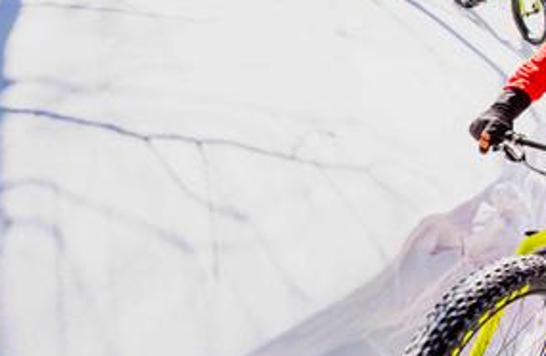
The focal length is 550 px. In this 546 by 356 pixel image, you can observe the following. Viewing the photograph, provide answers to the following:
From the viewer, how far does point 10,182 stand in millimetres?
2038

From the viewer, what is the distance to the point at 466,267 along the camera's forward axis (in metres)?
2.84

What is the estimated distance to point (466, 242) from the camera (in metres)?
2.90

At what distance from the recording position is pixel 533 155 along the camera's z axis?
12.3 ft

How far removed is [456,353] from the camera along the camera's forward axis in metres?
1.65

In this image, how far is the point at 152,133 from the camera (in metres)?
2.48

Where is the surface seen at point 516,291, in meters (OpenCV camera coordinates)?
(0.76, 0.36, 1.75)

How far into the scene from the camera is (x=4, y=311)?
66.2 inches

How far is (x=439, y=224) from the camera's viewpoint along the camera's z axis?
9.15 ft

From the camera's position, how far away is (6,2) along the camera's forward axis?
3.26 metres
